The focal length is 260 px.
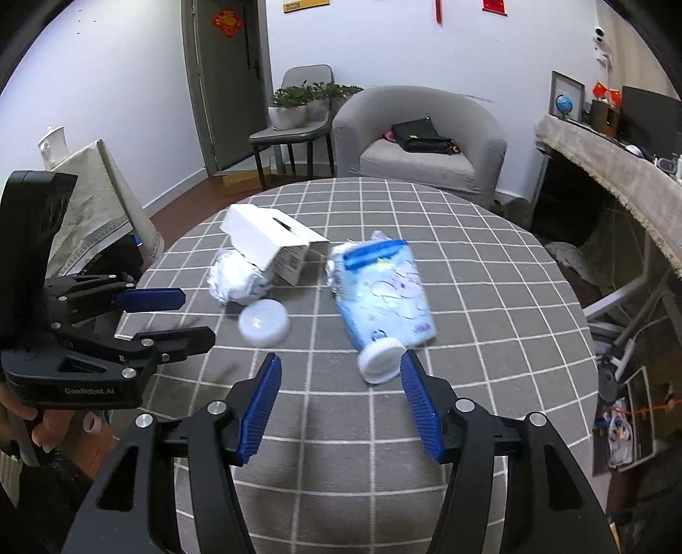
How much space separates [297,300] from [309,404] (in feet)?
0.296

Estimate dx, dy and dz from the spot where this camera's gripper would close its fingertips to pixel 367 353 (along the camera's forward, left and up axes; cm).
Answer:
(1.8, -1.4, -0.1)

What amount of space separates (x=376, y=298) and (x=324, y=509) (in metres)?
0.136

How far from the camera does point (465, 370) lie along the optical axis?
6.27 inches

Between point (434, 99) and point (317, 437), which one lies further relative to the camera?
point (434, 99)

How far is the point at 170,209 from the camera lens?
1660 millimetres

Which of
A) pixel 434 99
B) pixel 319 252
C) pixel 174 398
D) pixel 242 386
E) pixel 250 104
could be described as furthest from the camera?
pixel 250 104

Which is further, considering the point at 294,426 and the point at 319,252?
the point at 319,252

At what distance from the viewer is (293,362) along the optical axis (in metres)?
0.173

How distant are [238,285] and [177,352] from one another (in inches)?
2.99

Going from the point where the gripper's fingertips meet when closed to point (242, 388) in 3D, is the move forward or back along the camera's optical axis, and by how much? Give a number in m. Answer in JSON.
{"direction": "back", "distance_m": 0.039}

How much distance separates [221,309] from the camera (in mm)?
211

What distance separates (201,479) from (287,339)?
0.142 meters

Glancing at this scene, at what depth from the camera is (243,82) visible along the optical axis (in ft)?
6.246

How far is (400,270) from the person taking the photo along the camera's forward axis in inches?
6.92

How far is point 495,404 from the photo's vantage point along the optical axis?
0.138 m

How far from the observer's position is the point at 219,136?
197.9cm

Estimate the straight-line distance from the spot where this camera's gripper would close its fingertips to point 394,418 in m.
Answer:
0.054

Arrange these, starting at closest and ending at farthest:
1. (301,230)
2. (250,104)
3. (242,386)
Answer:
(242,386)
(301,230)
(250,104)

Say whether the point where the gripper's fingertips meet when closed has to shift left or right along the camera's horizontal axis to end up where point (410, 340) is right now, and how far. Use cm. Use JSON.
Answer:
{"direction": "right", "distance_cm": 4.5}

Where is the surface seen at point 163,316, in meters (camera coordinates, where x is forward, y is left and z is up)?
(0.206, 0.168, -0.028)

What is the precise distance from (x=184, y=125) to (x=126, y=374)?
95.59 inches

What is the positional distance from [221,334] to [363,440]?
133 millimetres

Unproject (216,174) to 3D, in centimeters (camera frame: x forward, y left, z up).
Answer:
(210.7, 116.7, 106.7)

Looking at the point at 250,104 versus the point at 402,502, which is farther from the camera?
the point at 250,104

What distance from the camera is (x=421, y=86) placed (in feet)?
3.607

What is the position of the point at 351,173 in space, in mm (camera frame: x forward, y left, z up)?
(1036, -44, 480)
